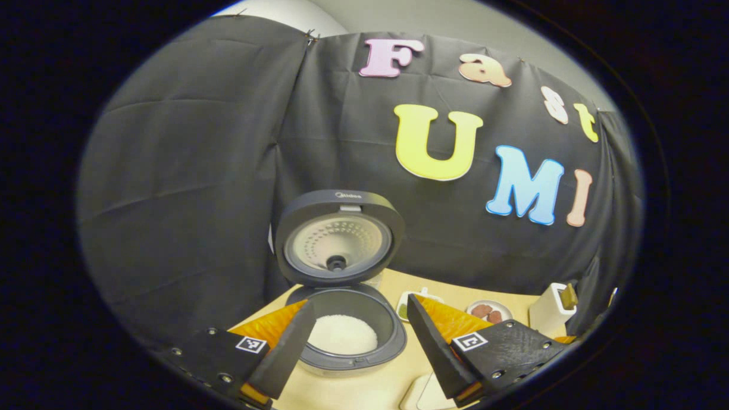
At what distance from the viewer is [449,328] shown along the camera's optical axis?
0.079 meters

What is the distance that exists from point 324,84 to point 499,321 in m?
1.307

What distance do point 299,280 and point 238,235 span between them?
0.507 metres

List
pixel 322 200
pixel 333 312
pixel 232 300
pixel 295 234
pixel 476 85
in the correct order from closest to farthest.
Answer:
pixel 322 200 → pixel 295 234 → pixel 333 312 → pixel 476 85 → pixel 232 300

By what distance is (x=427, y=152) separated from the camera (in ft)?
2.161

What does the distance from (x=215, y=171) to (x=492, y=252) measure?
116.5 cm

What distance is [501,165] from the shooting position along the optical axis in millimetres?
578

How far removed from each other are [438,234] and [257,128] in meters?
0.906

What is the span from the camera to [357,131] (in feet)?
2.373

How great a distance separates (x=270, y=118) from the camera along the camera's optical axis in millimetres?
707

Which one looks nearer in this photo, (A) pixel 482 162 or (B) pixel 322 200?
(B) pixel 322 200

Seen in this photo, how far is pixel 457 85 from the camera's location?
0.558 metres

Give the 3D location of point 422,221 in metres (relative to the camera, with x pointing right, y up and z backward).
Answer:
(0.224, -0.069, -0.711)

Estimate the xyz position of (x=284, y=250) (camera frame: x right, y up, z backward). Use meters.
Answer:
(-0.143, -0.091, -0.311)

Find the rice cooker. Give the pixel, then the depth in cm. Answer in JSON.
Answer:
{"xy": [347, 341], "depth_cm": 33.8}

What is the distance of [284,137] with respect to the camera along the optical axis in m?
0.799

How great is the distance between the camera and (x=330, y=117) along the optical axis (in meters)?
0.743

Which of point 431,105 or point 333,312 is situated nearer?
point 333,312
